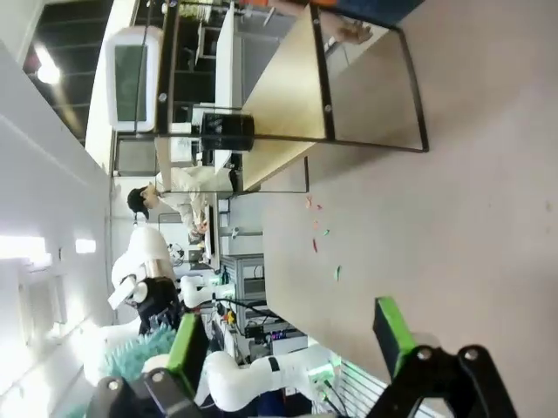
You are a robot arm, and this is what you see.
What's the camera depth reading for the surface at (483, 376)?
84 millimetres.
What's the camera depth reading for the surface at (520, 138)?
255 millimetres.
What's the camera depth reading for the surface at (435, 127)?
374 millimetres.
